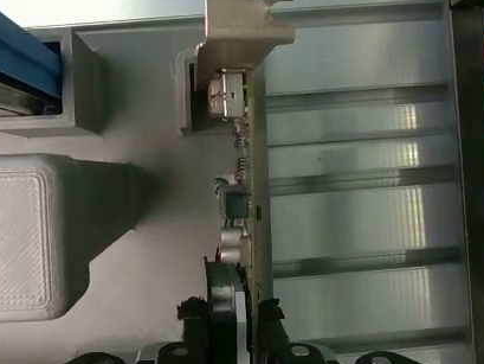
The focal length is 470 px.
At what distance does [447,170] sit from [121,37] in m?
0.168

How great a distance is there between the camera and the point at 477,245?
215mm

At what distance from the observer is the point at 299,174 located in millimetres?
227

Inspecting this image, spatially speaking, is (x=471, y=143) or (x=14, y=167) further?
(x=471, y=143)

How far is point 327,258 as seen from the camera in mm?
229

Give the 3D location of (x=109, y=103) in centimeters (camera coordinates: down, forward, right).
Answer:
(-3.6, 21.3, -6.2)

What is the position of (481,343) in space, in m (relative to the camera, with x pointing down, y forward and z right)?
(0.073, 0.219, 0.109)

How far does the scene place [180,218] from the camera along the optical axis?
21.8cm

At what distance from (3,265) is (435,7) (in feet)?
0.734

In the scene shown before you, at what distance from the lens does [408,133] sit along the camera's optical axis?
0.750 feet

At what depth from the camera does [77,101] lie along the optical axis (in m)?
0.178

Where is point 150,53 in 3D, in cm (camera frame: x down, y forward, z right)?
(-6.0, 21.5, -4.3)

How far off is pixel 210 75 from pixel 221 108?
0.042 ft

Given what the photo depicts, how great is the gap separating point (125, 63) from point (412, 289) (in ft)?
0.575

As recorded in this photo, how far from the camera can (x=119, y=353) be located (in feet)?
0.714

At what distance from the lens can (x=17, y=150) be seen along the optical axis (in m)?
0.210

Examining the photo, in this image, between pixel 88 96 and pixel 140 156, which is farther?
pixel 140 156

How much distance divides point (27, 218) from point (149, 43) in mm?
157

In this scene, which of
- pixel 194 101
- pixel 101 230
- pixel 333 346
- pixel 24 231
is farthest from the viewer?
pixel 333 346

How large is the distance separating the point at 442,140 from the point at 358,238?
6.2 cm

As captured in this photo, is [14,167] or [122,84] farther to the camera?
[122,84]

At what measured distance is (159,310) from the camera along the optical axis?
219mm

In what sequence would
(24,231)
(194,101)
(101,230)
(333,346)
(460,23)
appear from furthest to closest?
1. (333,346)
2. (460,23)
3. (194,101)
4. (101,230)
5. (24,231)
